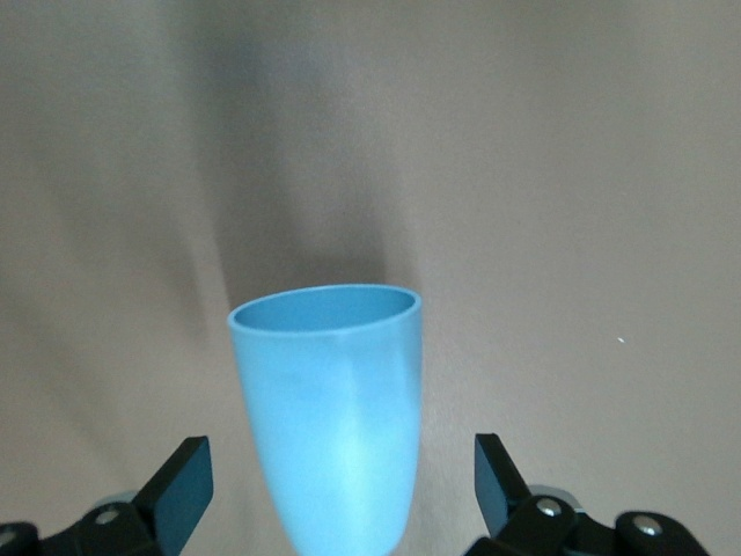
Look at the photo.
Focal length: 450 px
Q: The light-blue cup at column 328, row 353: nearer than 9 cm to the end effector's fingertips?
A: yes
